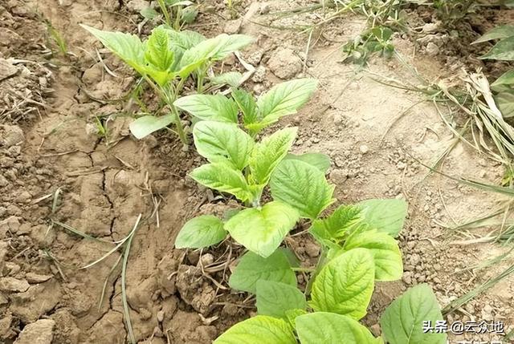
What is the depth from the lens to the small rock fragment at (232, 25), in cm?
88.8
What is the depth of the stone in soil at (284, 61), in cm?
84.0
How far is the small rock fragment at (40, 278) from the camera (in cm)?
70.2
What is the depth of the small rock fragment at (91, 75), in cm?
86.5
